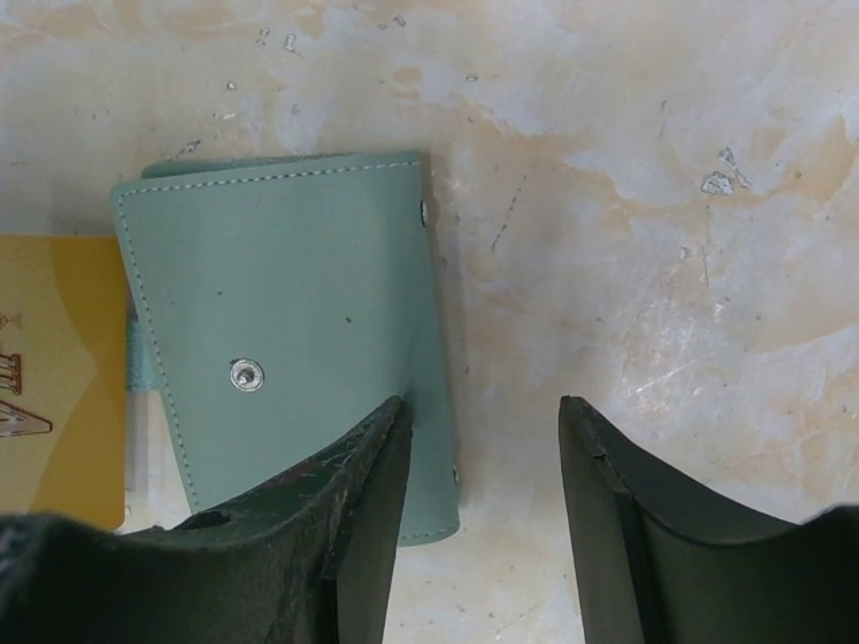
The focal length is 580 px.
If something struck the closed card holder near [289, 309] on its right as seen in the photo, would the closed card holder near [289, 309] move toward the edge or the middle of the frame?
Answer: the edge
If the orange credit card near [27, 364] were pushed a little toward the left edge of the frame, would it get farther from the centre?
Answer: yes
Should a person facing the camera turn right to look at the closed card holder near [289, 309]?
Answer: yes
